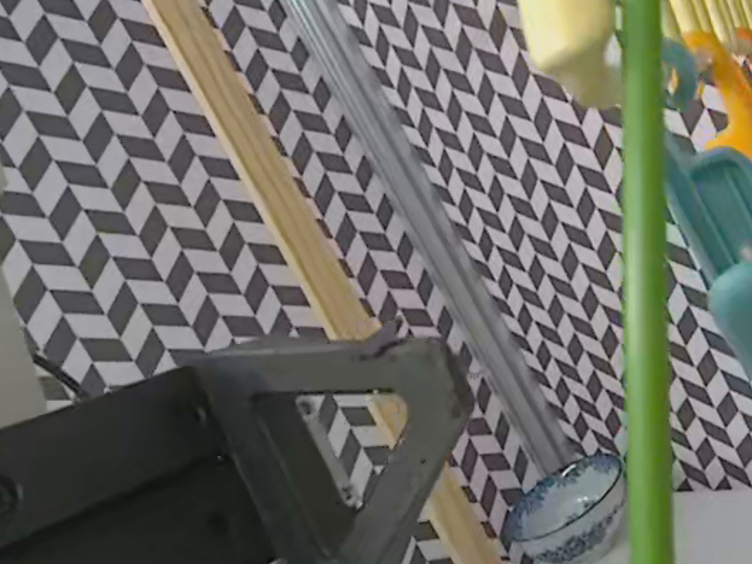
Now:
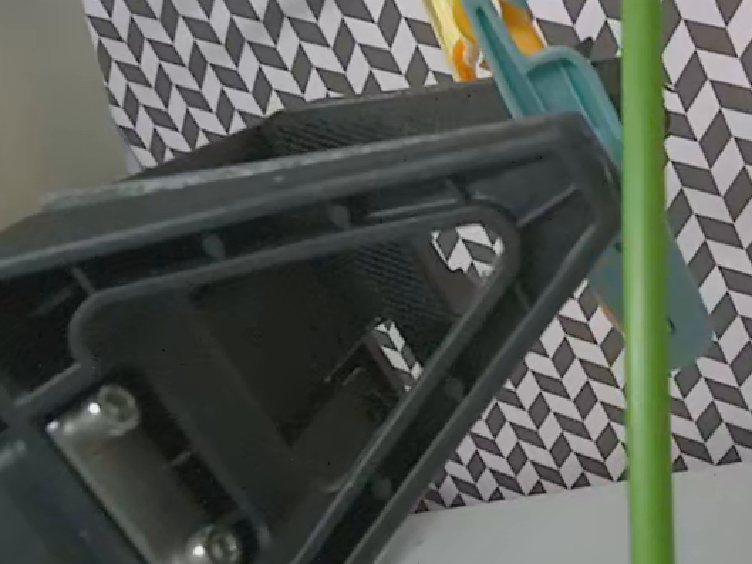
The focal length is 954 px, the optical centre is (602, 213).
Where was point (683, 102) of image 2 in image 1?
out of view
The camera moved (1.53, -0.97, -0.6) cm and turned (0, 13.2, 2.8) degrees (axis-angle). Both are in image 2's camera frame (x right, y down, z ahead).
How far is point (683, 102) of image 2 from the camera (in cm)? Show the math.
In image 1: out of view, so can't triangulate
Depth ≈ 62.0 cm
